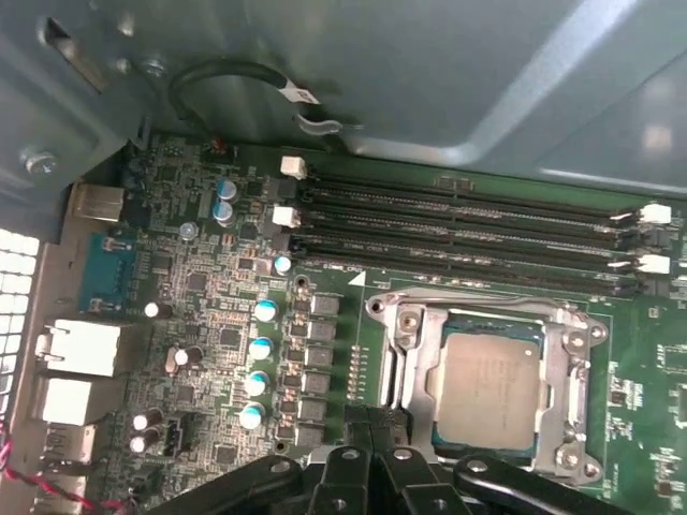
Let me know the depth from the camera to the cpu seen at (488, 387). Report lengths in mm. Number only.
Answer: 169
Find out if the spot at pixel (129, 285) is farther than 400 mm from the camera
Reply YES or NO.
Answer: NO
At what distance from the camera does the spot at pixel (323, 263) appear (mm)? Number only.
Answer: 180
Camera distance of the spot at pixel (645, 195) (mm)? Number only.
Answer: 189
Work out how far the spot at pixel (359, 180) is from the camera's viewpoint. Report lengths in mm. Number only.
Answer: 183
